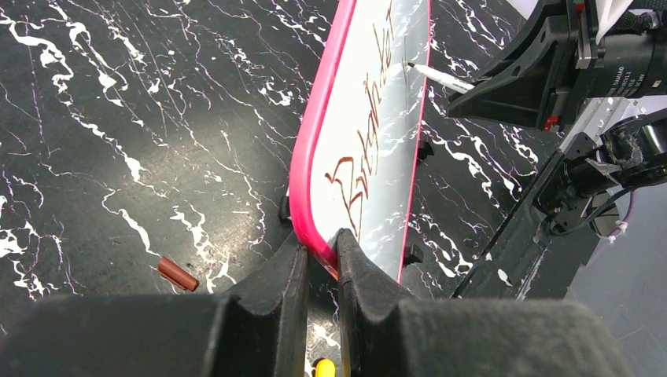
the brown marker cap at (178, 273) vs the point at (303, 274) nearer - the point at (303, 274)
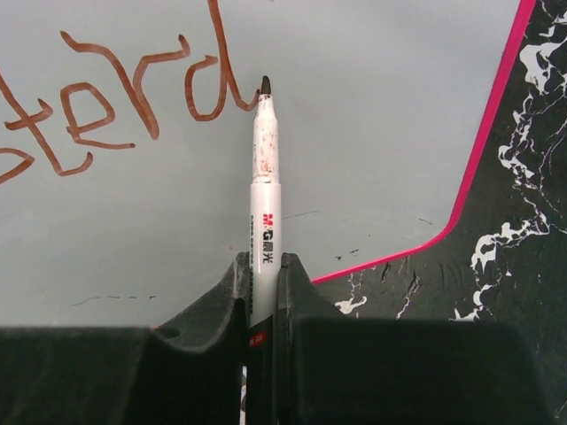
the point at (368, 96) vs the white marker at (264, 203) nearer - the white marker at (264, 203)
